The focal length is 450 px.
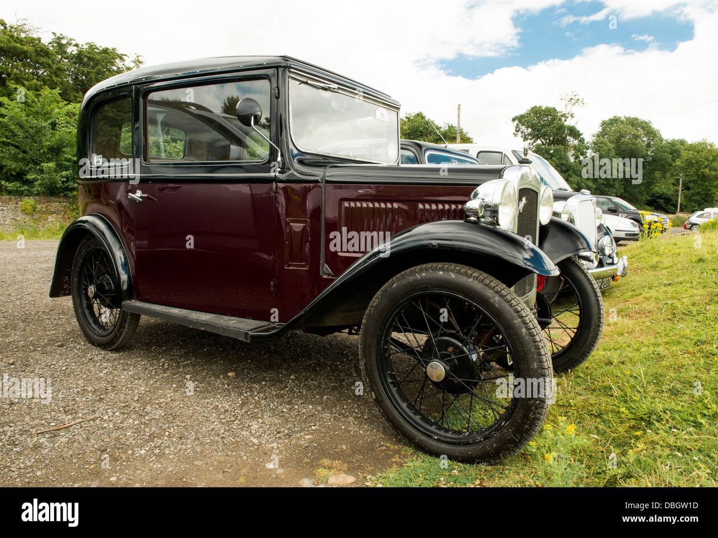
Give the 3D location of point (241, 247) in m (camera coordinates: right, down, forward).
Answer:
(-0.76, -0.14, 2.90)

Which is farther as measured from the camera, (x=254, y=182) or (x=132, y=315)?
(x=132, y=315)

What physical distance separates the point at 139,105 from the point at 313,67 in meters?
1.38

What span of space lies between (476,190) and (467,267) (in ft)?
1.43

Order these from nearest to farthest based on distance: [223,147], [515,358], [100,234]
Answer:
1. [515,358]
2. [223,147]
3. [100,234]

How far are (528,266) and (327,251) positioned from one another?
1.21m

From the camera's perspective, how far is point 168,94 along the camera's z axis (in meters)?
3.17

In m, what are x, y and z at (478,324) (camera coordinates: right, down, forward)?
(0.60, 0.28, 2.25)

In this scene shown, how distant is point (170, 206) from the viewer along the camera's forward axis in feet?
10.3

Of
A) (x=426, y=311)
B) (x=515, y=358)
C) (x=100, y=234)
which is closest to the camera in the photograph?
(x=515, y=358)

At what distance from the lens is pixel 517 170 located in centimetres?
244

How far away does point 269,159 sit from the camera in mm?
2735

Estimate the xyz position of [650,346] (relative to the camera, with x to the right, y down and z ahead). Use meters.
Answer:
(2.14, 0.57, 3.30)

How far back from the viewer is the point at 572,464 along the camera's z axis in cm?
202

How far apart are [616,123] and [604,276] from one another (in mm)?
54161

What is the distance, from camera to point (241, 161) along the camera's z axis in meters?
2.85

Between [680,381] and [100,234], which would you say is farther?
[100,234]

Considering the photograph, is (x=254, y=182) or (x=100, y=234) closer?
(x=254, y=182)

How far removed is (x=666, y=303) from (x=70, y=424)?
483 cm

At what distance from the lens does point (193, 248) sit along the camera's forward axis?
308 centimetres

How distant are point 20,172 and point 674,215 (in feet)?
149

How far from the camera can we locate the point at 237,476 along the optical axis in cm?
207

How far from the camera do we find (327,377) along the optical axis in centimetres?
323
